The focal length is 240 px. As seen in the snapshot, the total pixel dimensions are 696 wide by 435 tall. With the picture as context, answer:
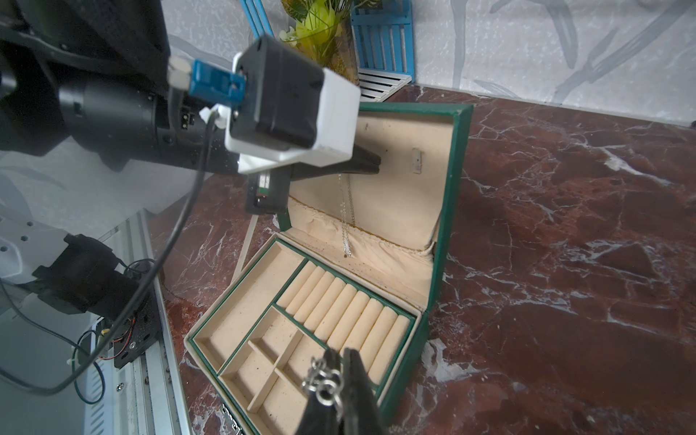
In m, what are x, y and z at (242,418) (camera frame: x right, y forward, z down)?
(-0.089, 0.223, 0.169)

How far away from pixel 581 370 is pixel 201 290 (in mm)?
495

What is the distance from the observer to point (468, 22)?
49.3 centimetres

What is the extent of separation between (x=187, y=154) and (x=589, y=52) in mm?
589

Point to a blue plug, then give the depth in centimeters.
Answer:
(212, 84), 8.5 centimeters

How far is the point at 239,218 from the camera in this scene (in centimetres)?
50.8

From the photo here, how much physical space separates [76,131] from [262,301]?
23.2 centimetres

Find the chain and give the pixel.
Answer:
(322,380)

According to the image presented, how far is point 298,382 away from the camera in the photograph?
0.244 m

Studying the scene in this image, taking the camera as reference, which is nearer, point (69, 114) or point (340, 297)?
point (69, 114)

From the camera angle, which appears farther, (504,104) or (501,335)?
(504,104)

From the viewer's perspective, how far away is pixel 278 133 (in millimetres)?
88

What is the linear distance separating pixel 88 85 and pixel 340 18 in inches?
19.89

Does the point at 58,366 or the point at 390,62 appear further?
the point at 390,62

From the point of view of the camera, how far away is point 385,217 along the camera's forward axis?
0.835 ft

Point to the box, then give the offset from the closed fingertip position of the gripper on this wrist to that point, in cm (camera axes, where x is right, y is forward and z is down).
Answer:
(457, 161), offset (8.2, 7.7, -8.8)

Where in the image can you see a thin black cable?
(168, 250)

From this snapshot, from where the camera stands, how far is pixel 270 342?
10.94 inches

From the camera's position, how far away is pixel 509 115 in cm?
44.9

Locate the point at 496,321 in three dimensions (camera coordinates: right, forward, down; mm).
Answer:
(168, 262, 102)

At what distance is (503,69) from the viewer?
0.492 metres
